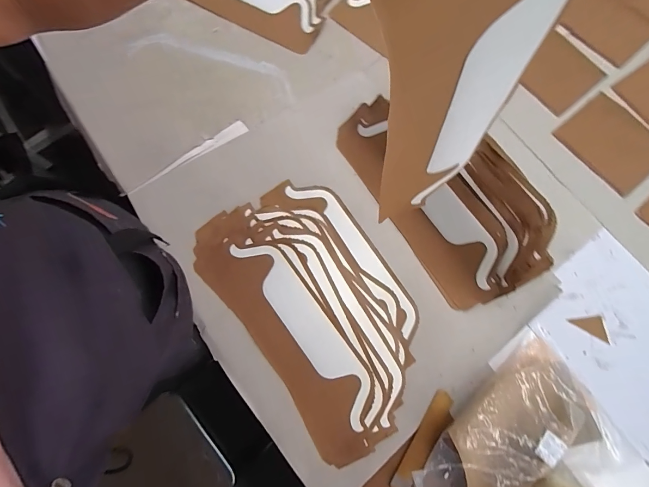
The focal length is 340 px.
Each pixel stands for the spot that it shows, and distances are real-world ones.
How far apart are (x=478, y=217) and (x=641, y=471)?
0.483 m

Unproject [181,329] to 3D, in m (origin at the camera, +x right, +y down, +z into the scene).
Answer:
(-0.226, 0.136, 0.544)

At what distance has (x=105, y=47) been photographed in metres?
0.737

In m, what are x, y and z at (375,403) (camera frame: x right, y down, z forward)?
(0.084, 0.265, 0.570)

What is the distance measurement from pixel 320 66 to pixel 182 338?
606mm

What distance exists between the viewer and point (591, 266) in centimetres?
63.4

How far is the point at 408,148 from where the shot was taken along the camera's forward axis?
0.303m

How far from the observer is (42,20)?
0.264 m

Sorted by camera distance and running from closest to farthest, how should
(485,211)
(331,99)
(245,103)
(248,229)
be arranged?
(485,211), (248,229), (331,99), (245,103)

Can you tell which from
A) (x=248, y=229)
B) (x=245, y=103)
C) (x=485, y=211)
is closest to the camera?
(x=485, y=211)

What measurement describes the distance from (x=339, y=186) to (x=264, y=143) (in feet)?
0.571

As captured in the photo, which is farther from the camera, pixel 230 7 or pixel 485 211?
pixel 230 7

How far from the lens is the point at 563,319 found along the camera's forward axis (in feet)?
2.023

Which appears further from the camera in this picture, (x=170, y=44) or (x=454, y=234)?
(x=170, y=44)

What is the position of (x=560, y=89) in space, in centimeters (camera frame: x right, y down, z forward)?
(48.4, -31.6, 70.1)

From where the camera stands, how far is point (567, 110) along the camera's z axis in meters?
0.702

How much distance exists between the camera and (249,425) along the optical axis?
0.931m

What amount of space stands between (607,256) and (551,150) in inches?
8.80

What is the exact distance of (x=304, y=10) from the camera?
2.504 feet

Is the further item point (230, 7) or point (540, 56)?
point (230, 7)

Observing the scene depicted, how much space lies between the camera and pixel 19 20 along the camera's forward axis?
0.258 metres

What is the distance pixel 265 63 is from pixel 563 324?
79.0cm

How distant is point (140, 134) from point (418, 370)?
78.0 cm
